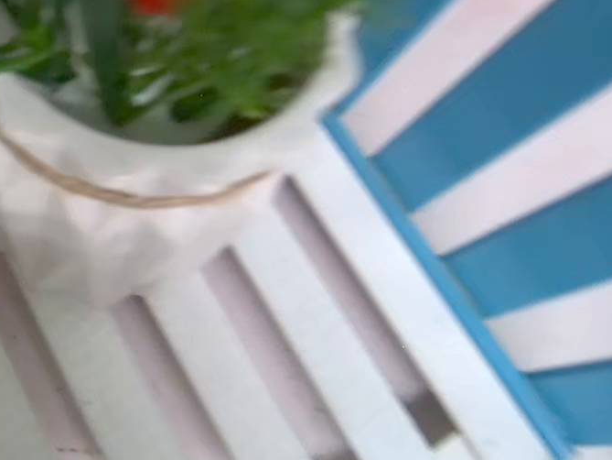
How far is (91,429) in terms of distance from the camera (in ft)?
0.52

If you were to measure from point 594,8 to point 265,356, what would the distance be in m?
0.11

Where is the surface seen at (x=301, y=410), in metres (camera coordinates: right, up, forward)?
(-0.004, -0.047, 0.187)

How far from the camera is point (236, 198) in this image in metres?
0.12

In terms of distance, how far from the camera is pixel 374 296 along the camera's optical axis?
0.21 metres

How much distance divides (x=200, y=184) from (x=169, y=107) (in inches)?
0.55

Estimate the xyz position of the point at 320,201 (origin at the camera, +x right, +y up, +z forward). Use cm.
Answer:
(0.2, 0.9, 20.9)

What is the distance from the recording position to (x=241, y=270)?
7.53 inches

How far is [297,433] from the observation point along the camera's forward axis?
0.18 m

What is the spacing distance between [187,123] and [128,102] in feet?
0.04

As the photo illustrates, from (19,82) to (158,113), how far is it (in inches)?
1.01

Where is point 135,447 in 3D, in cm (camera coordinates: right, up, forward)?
(-4.5, -5.4, 16.2)

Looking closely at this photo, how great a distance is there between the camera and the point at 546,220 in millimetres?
185

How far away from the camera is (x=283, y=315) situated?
7.55 inches

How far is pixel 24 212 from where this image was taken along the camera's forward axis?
0.11m

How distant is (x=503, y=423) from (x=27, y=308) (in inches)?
5.49

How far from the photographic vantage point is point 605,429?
0.674ft
